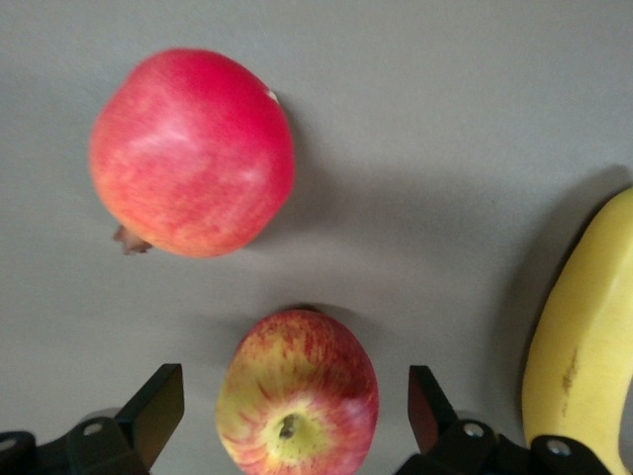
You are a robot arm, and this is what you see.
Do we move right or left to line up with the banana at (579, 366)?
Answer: right
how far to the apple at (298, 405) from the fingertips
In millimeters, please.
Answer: 14 mm
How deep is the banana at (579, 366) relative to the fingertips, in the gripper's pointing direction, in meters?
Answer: 0.008 m
